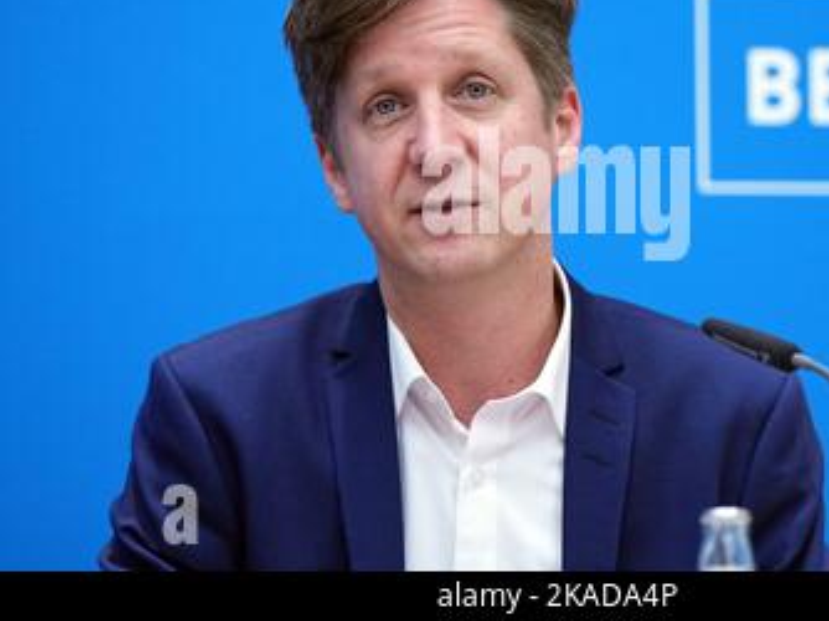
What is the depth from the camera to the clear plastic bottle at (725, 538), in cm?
354.1
